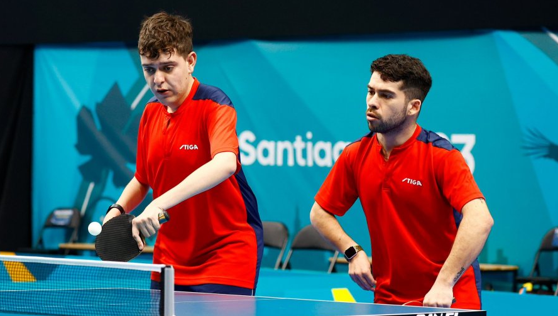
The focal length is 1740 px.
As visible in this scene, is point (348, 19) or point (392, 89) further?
point (348, 19)

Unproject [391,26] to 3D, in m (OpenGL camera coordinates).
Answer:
(1.13, 1.31, -17.33)

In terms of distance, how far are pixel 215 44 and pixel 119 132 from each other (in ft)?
6.28

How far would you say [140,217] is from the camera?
6.36 metres

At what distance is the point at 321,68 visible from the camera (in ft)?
59.9

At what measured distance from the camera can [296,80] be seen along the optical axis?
18.5m

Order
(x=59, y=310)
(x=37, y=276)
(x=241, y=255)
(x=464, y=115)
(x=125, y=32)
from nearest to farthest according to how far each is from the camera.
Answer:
(x=59, y=310) < (x=241, y=255) < (x=37, y=276) < (x=464, y=115) < (x=125, y=32)

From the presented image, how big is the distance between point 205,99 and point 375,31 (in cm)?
1015

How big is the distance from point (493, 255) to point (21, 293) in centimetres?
971

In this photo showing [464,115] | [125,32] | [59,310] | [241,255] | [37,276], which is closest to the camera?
[59,310]

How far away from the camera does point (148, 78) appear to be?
7195mm

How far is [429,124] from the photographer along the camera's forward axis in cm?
1720

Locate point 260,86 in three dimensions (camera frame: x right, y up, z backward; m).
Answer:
(-0.20, 0.78, -18.80)

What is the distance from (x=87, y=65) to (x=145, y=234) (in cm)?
1470

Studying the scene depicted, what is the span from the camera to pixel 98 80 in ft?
68.3

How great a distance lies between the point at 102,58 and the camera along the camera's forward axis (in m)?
20.8

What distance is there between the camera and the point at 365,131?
17.7 m

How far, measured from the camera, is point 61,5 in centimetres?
2088

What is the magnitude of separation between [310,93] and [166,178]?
10.9 metres

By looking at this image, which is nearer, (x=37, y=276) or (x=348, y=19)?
(x=37, y=276)

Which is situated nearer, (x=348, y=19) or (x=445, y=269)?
(x=445, y=269)

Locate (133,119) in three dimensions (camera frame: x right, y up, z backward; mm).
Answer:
(-1697, 447, -20251)

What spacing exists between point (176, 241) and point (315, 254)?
10.8 m
